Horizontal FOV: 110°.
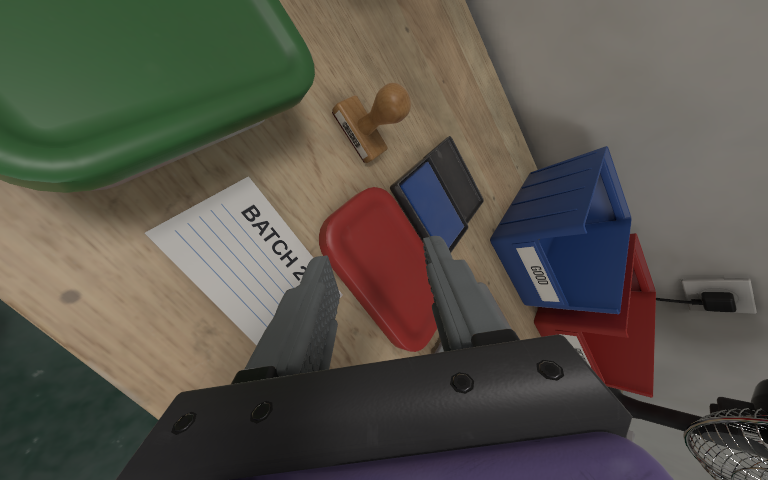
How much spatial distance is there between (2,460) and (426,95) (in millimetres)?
1238

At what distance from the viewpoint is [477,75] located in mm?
461

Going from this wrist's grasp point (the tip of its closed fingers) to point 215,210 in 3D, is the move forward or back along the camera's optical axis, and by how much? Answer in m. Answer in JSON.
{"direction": "forward", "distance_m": 0.041}

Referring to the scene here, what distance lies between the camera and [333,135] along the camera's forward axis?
26.7 cm

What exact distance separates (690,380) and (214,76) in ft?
3.61

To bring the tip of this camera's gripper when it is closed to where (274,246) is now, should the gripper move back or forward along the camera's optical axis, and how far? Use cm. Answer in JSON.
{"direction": "forward", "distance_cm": 6.3}

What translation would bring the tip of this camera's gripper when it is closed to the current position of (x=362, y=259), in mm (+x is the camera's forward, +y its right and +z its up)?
(101, -18, -3)

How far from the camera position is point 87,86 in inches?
4.60

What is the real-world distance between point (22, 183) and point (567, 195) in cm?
49.6

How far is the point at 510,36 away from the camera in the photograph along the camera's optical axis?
18.70 inches

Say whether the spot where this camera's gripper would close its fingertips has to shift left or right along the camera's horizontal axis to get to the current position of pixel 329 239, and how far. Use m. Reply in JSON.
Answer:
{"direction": "left", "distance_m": 0.044}

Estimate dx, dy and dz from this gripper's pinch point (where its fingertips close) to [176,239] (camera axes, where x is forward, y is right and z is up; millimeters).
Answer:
(25, -135, 16)

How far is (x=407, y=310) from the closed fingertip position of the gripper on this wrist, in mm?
142

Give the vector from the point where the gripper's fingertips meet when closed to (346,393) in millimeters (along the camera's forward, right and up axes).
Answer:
(-94, -6, -17)

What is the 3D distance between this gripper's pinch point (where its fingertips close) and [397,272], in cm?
12.7

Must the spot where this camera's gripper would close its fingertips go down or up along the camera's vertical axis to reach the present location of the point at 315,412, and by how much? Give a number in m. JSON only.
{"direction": "down", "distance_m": 0.020}

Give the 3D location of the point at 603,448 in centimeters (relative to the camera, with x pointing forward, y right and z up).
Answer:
(4.1, 3.4, -3.2)

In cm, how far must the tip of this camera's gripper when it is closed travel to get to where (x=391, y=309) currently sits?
12.6

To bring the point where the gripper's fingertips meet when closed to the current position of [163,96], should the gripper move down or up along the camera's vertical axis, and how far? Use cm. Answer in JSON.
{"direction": "up", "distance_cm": 8.7}

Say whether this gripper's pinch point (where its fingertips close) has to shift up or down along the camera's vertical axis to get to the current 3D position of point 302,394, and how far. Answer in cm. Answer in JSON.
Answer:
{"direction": "down", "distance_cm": 1.9}
